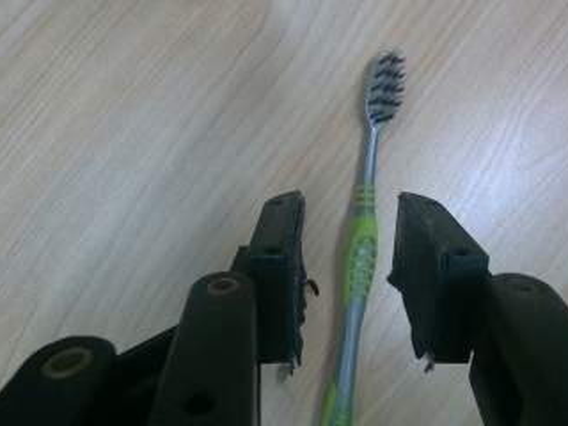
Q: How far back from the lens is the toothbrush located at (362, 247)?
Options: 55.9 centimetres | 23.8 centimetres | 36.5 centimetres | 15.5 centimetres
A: 15.5 centimetres
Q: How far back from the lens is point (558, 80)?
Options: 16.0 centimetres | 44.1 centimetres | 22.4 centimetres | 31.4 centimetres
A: 16.0 centimetres
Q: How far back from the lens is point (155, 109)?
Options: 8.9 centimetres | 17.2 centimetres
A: 17.2 centimetres
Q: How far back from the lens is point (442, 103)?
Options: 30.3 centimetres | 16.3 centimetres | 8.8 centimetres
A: 16.3 centimetres
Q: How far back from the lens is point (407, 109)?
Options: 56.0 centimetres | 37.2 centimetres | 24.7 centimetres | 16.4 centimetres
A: 16.4 centimetres
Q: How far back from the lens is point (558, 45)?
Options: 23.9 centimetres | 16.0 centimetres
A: 16.0 centimetres
